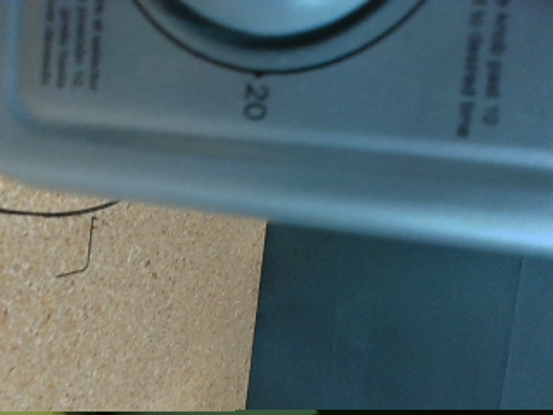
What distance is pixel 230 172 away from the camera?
6.3 centimetres

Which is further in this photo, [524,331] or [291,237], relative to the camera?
[291,237]

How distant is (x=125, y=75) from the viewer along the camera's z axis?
0.214ft

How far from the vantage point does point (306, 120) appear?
0.061 m

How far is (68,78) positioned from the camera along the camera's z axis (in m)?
0.067

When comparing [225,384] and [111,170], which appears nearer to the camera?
[111,170]

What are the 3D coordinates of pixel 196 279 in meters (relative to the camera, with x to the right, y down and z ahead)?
(-0.054, 0.045, 0.322)

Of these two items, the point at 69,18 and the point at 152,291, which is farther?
the point at 152,291

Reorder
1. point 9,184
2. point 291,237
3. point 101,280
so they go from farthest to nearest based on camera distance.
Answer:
point 291,237, point 101,280, point 9,184

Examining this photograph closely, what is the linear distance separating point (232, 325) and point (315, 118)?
0.351 m

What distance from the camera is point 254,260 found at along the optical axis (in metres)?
0.424

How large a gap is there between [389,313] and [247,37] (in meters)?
0.371

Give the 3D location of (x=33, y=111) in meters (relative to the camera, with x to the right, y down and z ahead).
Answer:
(-0.033, -0.012, 0.069)

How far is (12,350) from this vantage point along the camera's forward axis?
187 mm

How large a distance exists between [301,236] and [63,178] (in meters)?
0.366

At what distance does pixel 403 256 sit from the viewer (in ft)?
1.329

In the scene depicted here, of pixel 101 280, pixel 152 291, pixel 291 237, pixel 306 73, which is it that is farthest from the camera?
pixel 291 237

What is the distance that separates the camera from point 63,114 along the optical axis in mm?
68

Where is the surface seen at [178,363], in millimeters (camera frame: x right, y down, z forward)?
(-63, 94, 316)

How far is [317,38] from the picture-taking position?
6.0 centimetres

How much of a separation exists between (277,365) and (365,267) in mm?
113

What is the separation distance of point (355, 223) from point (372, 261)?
359 millimetres

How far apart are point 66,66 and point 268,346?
1.310ft
